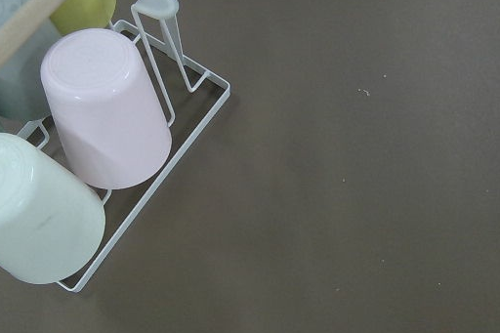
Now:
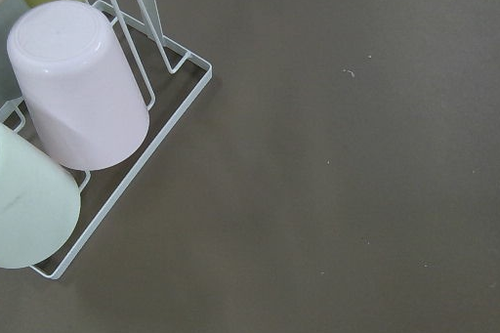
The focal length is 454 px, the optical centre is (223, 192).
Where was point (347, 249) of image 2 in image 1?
[361, 266]
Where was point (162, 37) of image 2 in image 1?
[182, 57]
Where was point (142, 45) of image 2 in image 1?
[163, 64]
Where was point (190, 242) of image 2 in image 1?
[208, 257]
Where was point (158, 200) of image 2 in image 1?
[177, 216]
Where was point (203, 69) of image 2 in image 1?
[221, 88]
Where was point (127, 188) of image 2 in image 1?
[147, 204]
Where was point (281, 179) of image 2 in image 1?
[297, 196]
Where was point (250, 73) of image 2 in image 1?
[267, 92]
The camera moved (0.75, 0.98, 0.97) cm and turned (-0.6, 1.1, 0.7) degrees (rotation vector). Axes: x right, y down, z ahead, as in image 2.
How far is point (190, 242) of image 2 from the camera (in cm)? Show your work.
Same point in image 1: (208, 257)
Lens distortion: small
Corrected for the turn = (208, 257) rotated by (0.6, -1.1, -0.7) degrees = (200, 252)
Disparity in x = 200 - 190 = 10 px
Pixels from centre = 200 - 223 = -23 px
Depth = (focal length * move right - pixels from centre * move ahead) / disparity = (454 * 0.75 - (-23) * 0.97) / 10 = (340.5 - (-22.31)) / 10 = 362.81 / 10 = 36.3 cm
